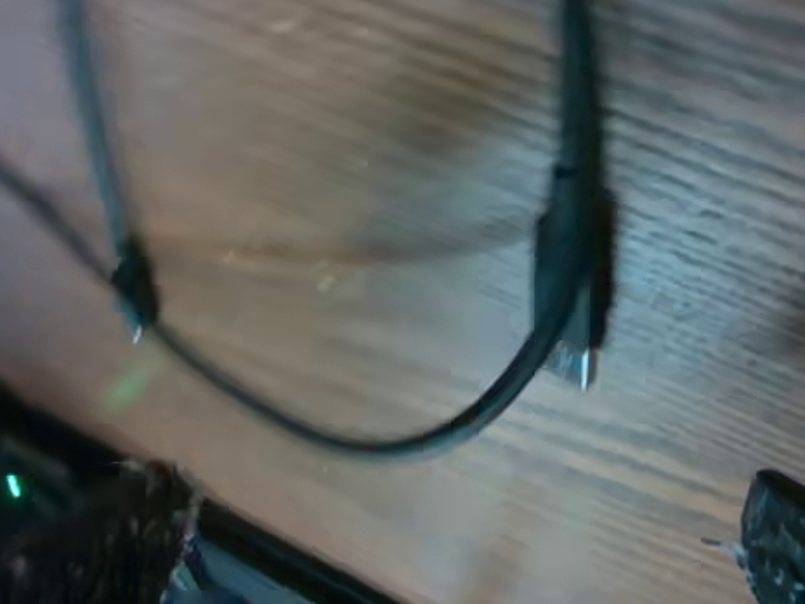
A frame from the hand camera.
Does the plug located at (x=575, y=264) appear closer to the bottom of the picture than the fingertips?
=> No
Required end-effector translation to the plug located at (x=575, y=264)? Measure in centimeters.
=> Right 1.9 centimetres, up 3.0 centimetres, forward 2.8 centimetres
